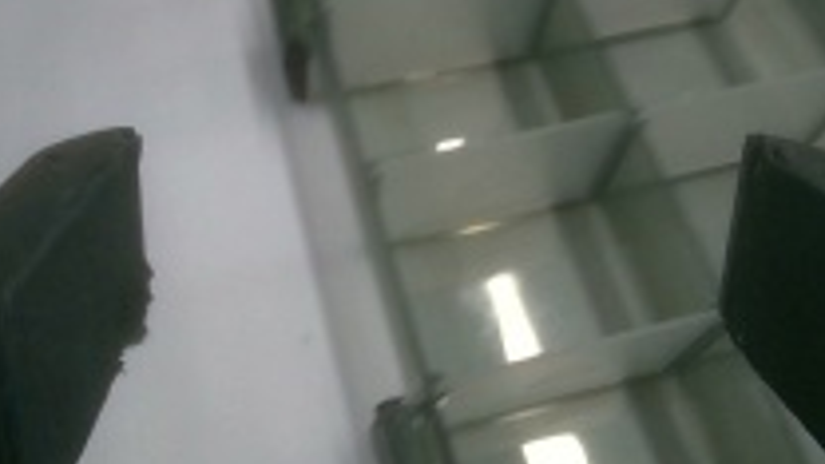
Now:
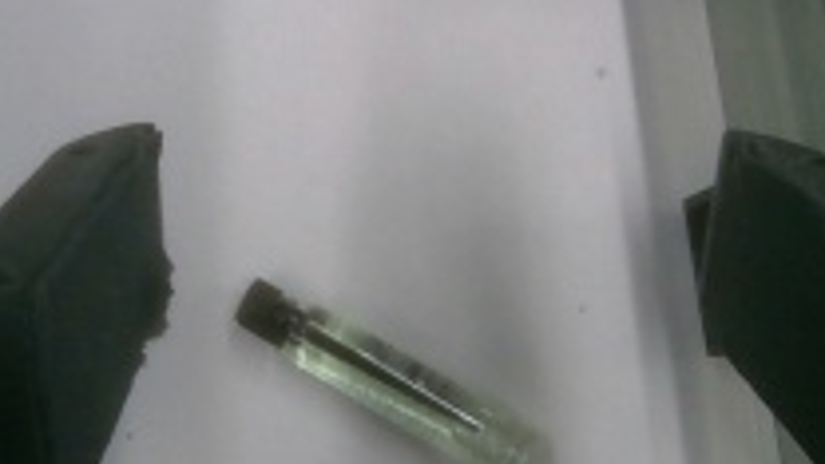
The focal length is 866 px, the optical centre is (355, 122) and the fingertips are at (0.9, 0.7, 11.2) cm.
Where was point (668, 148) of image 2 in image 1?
[360, 392]
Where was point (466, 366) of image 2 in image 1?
out of view
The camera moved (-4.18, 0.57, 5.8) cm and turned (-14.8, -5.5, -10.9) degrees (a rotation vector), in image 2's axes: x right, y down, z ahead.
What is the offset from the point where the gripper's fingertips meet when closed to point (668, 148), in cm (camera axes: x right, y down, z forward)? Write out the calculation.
In image 1: (360, 392)
Lens distortion: small
Without the rotation = (360, 392) rotated by (14.8, 5.5, 10.9) degrees = (413, 166)
Shift in x = 413 - 668 = -255 px
Pixels from centre = 413 - 355 = 58 px
Depth = (focal length * move right - pixels from centre * move ahead) / shift = (866 * (-4.18) - 58 * 5.8) / (-255) = (-3619.88 - 336.4) / (-255) = -3956.28 / (-255) = 15.5 cm
Right of the camera = (x - centre x) * depth / focal length = (668 - 355) * 15.5 / 866 = 5.6 cm
Down from the camera = (y - centre y) * depth / focal length = (148 - 122) * 15.5 / 866 = 0.5 cm
From the fingertips = (right, down, depth) - fingertips = (5.6, 0.5, 15.5) - (0.9, 0.7, 11.2) = (4.7, -0.2, 4.3) cm
Would closing now pinch that exact spot? no
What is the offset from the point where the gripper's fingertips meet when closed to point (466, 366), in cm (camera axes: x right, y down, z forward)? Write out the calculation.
In image 1: out of view, so can't triangulate
Depth by eye: about 14.5 cm
Right of the camera = (x - centre x) * depth / focal length = (466 - 355) * 14.5 / 866 = 1.9 cm
Down from the camera = (y - centre y) * depth / focal length = (366 - 122) * 14.5 / 866 = 4.1 cm
From the fingertips = (right, down, depth) - fingertips = (1.9, 4.1, 14.5) - (0.9, 0.7, 11.2) = (1.0, 3.4, 3.3) cm
Would closing now pinch that exact spot? no
